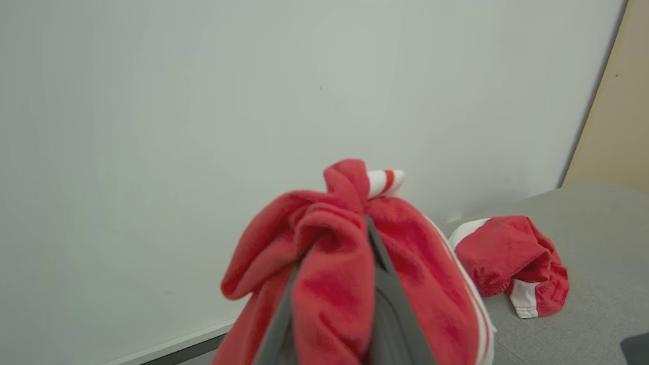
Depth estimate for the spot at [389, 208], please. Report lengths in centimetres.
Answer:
around 10.5cm
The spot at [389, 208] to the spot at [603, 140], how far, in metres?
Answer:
around 1.575m
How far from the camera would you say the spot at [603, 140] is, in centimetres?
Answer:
around 122.2cm
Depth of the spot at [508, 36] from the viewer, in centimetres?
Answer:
around 94.1cm
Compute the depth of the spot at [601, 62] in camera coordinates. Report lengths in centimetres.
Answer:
around 133.8cm
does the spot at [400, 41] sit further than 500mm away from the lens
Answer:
yes
